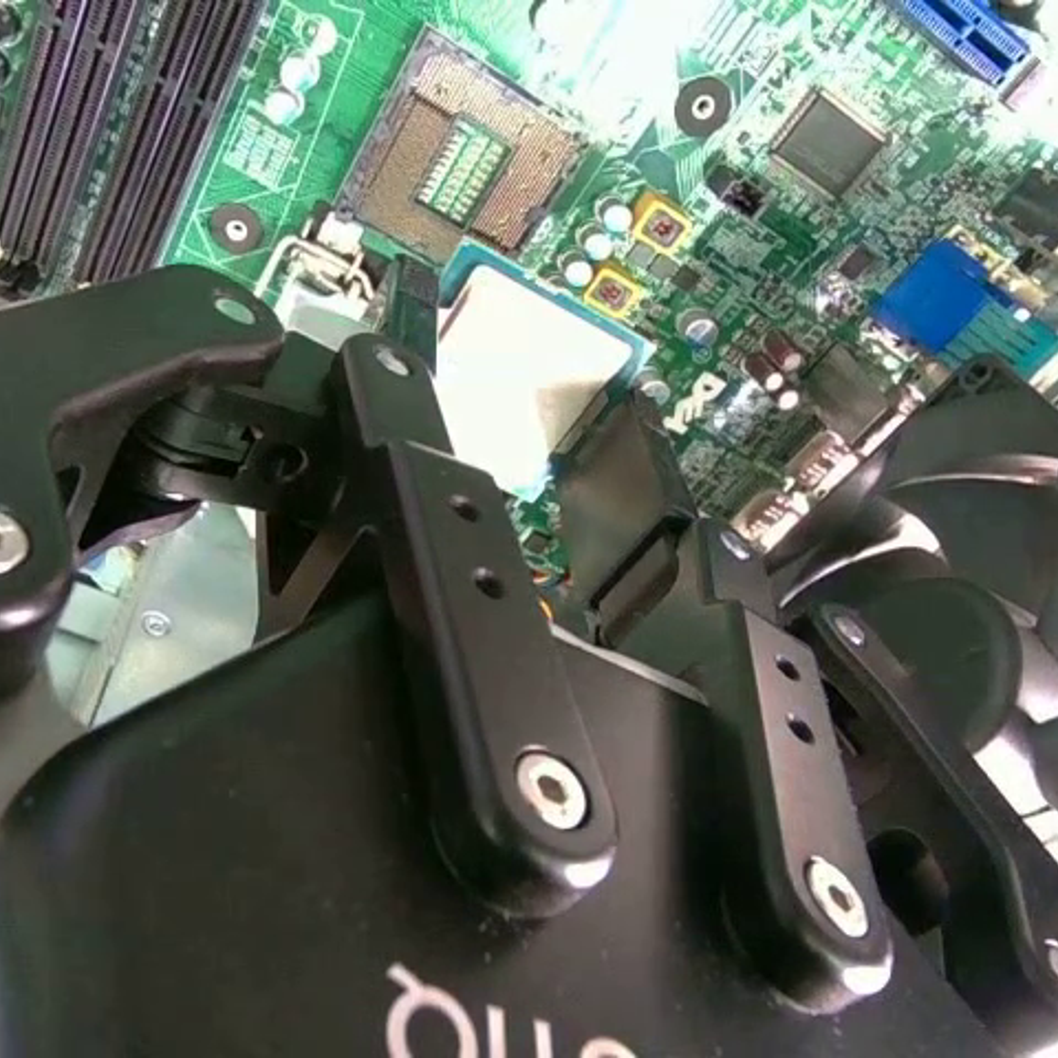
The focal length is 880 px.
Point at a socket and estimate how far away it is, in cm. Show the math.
Position in the image: (463, 159)
Edges: (382, 115), (538, 215)
Span in pixels = sqrt((538 - 382)^2 + (215 - 115)^2) = 185 px
Real span: about 3.9 cm
Distance from the camera = focal length * real span / span in pixels = 880 * 3.9 / 185 = 18.6 cm
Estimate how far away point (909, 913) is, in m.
0.104
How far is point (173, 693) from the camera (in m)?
0.067
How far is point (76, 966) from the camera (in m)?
0.048
